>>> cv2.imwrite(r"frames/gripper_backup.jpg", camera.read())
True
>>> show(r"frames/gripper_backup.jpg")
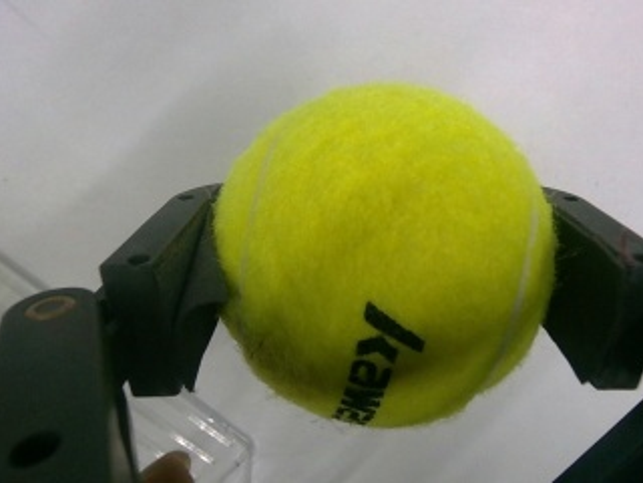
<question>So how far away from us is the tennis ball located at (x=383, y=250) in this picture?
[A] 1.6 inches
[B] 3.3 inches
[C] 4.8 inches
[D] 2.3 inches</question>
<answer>[D]</answer>
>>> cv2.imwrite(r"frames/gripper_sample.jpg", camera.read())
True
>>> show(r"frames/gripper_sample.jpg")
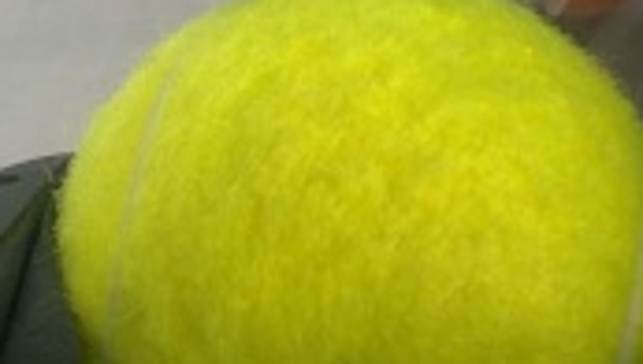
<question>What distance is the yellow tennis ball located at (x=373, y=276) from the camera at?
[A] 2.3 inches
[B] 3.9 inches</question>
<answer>[A]</answer>
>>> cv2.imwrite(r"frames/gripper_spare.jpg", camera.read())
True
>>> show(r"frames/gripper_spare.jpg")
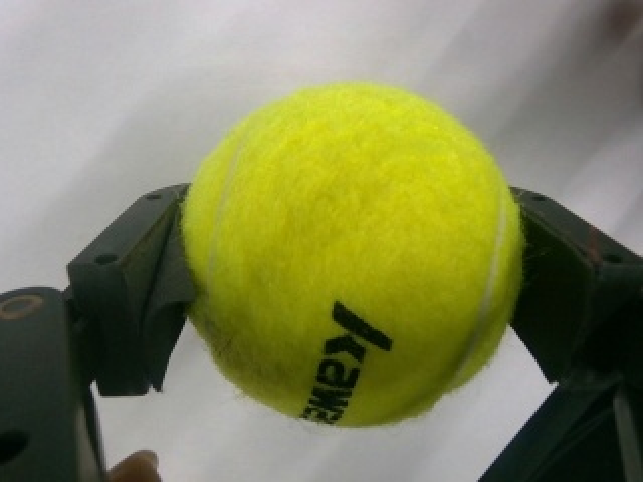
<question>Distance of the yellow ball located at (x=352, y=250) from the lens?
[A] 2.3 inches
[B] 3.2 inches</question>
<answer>[A]</answer>
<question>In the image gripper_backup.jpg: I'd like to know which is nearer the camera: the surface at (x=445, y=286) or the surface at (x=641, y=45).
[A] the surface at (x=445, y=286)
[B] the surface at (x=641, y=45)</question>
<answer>[A]</answer>
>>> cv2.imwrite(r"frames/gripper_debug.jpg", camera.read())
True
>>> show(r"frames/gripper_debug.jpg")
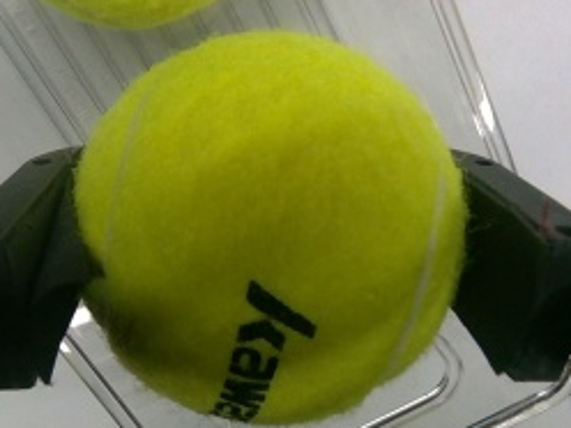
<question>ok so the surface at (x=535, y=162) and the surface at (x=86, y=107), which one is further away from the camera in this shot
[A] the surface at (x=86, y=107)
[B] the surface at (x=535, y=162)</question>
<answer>[B]</answer>
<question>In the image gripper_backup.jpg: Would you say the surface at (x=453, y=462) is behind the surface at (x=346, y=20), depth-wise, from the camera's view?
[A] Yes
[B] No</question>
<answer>[A]</answer>
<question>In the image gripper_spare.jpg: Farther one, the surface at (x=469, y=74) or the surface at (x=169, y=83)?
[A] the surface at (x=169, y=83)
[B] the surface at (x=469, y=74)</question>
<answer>[B]</answer>
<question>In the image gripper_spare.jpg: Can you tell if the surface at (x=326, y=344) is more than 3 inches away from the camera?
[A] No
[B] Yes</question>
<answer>[A]</answer>
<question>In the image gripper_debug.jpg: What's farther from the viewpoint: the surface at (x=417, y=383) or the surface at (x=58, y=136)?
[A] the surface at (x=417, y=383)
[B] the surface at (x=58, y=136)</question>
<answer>[A]</answer>
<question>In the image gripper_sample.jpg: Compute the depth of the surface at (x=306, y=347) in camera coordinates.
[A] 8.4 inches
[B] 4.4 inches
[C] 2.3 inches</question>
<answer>[C]</answer>
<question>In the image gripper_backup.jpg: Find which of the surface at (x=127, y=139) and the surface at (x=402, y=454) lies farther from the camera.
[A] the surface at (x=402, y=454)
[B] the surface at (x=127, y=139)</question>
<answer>[A]</answer>
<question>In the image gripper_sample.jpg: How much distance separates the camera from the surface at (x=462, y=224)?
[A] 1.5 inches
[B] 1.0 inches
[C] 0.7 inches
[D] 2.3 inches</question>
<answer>[D]</answer>
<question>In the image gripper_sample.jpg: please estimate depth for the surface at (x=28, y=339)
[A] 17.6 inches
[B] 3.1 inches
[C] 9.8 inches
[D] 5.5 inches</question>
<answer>[B]</answer>
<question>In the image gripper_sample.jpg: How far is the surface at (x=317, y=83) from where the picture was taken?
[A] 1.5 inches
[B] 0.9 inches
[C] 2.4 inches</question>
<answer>[C]</answer>
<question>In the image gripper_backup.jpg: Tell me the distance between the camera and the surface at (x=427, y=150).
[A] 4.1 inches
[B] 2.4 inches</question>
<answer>[B]</answer>
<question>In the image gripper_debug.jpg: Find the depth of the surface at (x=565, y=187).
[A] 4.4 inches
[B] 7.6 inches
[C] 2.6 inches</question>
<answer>[B]</answer>
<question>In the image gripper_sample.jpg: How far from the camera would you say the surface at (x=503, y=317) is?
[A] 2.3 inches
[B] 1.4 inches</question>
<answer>[A]</answer>
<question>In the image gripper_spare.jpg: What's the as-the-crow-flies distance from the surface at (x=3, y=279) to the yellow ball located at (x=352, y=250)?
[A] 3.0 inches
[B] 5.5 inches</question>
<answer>[B]</answer>
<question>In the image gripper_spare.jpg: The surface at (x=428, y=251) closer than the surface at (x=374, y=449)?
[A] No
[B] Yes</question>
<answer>[B]</answer>
